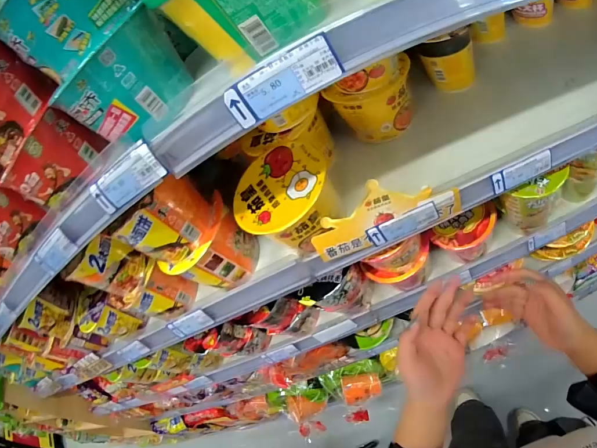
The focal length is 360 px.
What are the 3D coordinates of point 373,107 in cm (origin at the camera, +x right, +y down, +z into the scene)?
(9.8, -16.2, 46.8)

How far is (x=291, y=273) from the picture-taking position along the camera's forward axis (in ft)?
1.72

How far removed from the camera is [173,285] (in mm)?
560

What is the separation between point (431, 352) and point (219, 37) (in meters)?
0.38

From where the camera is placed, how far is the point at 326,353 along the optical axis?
0.90 meters

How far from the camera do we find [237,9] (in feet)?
0.75

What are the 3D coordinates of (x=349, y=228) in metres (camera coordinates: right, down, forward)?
(0.065, 0.006, 0.450)

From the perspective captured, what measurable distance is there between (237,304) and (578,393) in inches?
19.44

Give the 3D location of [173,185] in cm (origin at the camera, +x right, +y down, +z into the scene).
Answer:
(-15.7, -4.6, 42.3)

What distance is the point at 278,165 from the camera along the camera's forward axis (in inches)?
18.51

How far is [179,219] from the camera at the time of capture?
43.0 cm

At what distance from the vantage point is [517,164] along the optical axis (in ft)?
1.29

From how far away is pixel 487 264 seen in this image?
2.063ft

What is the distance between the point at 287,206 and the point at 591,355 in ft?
1.35

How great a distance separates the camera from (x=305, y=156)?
0.45 metres
